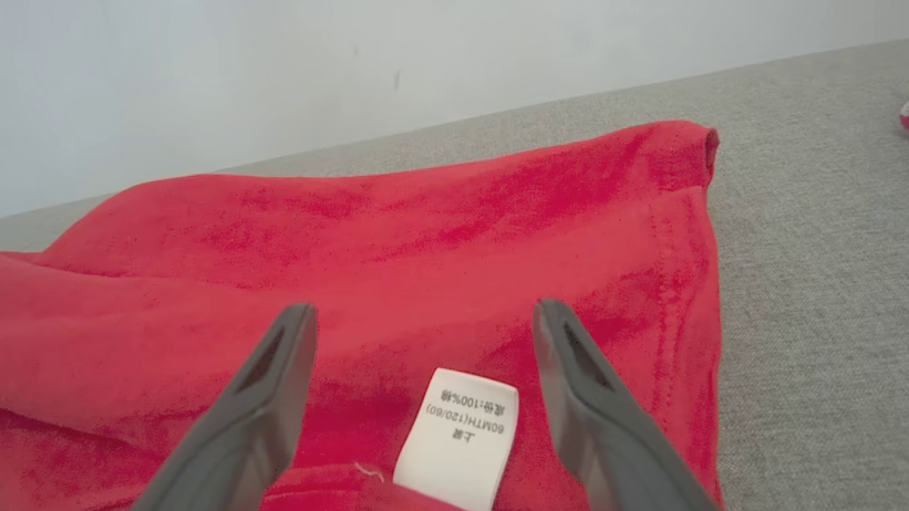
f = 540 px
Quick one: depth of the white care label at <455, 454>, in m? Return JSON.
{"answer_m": 0.134}
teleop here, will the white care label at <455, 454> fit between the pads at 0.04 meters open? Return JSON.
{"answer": true}
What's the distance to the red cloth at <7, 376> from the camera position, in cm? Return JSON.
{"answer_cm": 17.4}
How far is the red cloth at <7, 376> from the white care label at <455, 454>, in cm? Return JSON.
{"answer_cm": 15.4}
